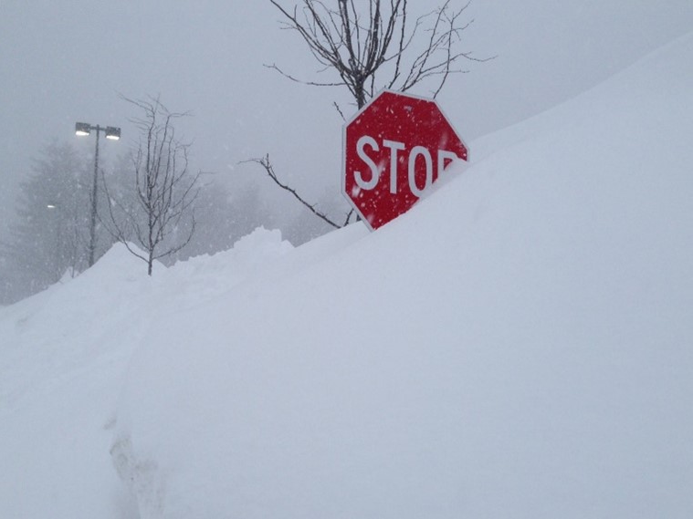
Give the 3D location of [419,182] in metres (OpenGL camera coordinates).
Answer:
(0.51, 0.53, -3.02)

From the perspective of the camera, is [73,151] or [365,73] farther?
[73,151]

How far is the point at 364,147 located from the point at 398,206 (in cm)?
45

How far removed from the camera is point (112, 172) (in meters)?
32.9

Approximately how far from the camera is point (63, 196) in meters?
29.9

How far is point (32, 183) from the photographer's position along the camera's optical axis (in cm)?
3053

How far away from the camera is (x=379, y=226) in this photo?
283 centimetres

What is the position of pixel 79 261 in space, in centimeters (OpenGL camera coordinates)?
(-1547, -10, -2524)

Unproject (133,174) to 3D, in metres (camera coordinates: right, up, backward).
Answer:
(-14.86, 5.95, -30.38)

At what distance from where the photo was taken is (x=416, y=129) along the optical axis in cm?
295

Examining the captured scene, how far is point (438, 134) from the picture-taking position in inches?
119

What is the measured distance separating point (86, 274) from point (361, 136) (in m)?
8.26

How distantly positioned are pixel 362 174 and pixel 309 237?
39.4 m

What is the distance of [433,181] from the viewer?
3.09 meters

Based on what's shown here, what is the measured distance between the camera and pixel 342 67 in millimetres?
4538

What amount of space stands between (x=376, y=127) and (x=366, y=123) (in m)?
0.08

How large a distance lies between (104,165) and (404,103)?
35427 mm

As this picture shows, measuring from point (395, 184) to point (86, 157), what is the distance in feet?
127

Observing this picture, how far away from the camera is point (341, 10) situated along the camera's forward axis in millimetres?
4436
